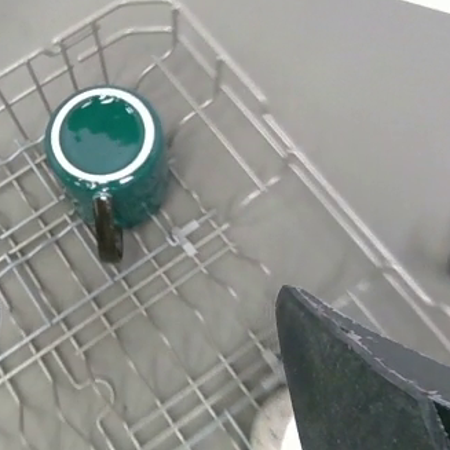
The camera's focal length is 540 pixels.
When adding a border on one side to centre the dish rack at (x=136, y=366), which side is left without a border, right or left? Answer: Right
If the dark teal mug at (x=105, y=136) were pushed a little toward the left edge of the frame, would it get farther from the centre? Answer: Yes
